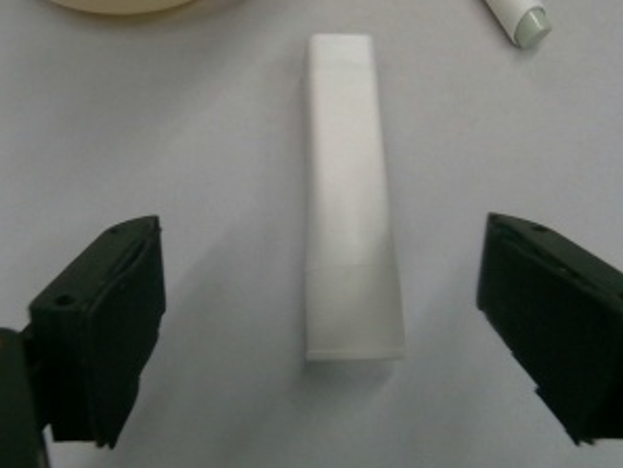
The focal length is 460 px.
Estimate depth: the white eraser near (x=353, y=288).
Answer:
10.7 centimeters
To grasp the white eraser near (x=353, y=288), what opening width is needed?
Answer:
2.0 centimeters
